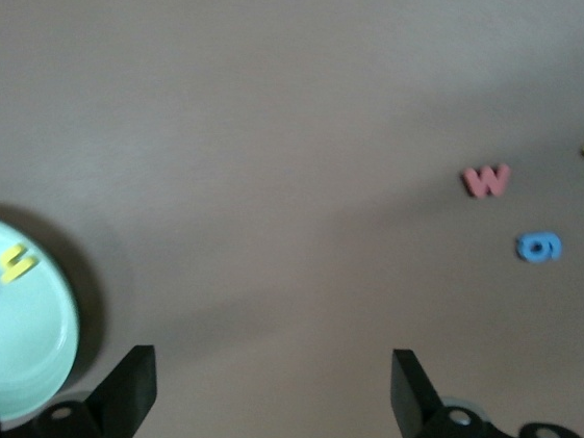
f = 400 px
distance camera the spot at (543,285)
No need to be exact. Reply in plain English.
From the viewpoint of this photo, the spot at (543,285) is 36 cm away.
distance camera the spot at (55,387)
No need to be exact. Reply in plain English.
From the viewpoint of this photo, the spot at (55,387) is 36 cm away.
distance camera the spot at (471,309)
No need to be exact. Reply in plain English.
From the viewpoint of this photo, the spot at (471,309) is 36 cm away.
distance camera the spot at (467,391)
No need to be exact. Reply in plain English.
From the viewpoint of this photo, the spot at (467,391) is 38 cm away.
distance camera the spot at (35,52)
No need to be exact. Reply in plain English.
From the viewpoint of this photo, the spot at (35,52) is 33 cm away.
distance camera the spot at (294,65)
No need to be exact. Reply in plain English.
From the viewpoint of this photo, the spot at (294,65) is 32 cm away.
